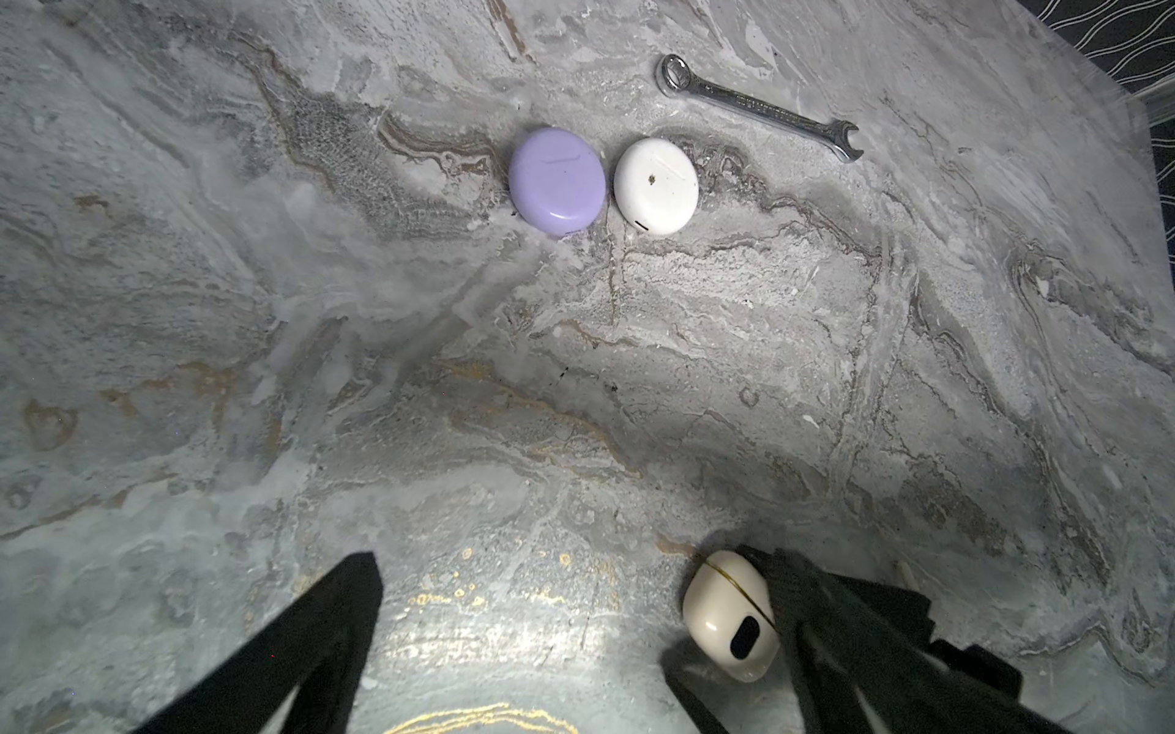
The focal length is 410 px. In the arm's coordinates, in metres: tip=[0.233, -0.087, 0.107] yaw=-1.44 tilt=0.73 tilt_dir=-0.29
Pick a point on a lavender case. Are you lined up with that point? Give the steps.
Lavender case: at (558, 181)
Going straight down, the gripper lands at: (497, 504)
Gap right in the image ≈ 0.021 m
Gap up in the image ≈ 0.142 m
Image right, in the arm's axes = (cos(yaw), sin(yaw)) = (cos(-1.44), sin(-1.44)) = (0.130, -0.991)
Image up, in the arm's axes = (-sin(yaw), cos(yaw)) = (0.991, 0.130)
Move = gap right × image right + gap up × image up = 0.021 × (0.130, -0.991) + 0.142 × (0.991, 0.130) = (0.143, -0.002) m
Goal = tip + move = (0.233, -0.087) + (0.143, -0.002) = (0.376, -0.089) m
Length of the move = √(0.143² + (-0.002)²) = 0.143 m
Lined up (within 0.02 m)? 0.143 ≥ 0.02, so no
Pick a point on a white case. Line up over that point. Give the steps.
White case: at (656, 185)
Going straight down, the gripper lands at: (497, 504)
Gap right in the image ≈ 0.074 m
Gap up in the image ≈ 0.151 m
Image right, in the arm's axes = (cos(yaw), sin(yaw)) = (cos(-1.44), sin(-1.44)) = (0.130, -0.991)
Image up, in the arm's axes = (-sin(yaw), cos(yaw)) = (0.991, 0.130)
Move = gap right × image right + gap up × image up = 0.074 × (0.130, -0.991) + 0.151 × (0.991, 0.130) = (0.159, -0.054) m
Goal = tip + move = (0.233, -0.087) + (0.159, -0.054) = (0.392, -0.141) m
Length of the move = √(0.159² + (-0.054)²) = 0.168 m
Lined up before moving (within 0.02 m)? 0.168 ≥ 0.02, so no
